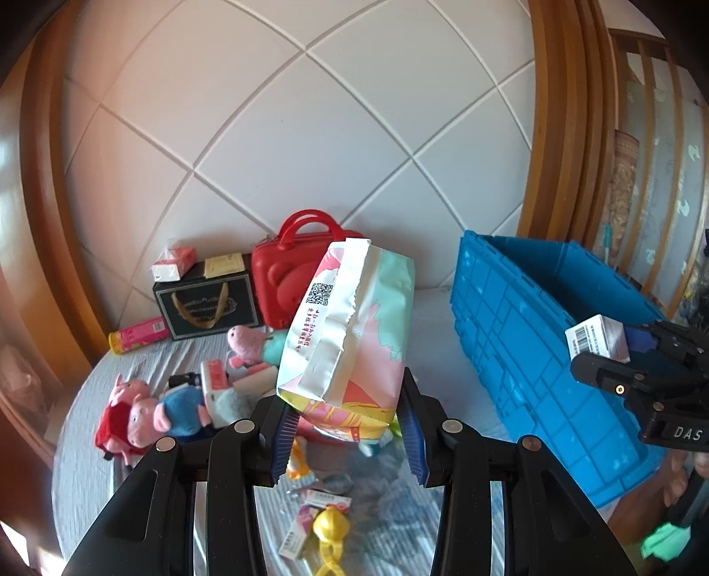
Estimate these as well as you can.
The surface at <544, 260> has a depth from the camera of 24.4 inches.
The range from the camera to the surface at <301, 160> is 25.1 inches.
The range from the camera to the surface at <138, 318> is 29.5 inches.
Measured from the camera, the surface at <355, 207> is 29.3 inches away.
